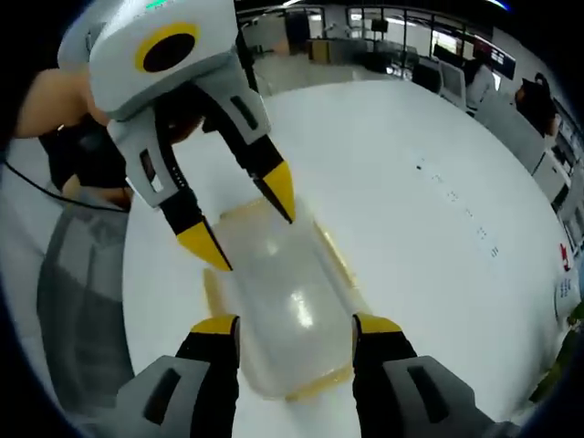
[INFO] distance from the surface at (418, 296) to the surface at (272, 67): 508.8 cm
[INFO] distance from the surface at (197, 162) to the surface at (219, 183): 11.5 cm
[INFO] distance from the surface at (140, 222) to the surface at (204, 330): 36.1 cm
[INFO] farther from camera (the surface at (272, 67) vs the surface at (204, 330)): the surface at (272, 67)
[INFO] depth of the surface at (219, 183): 32.3 cm
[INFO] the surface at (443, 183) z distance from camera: 27.0 cm
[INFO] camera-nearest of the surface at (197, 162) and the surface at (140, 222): the surface at (140, 222)
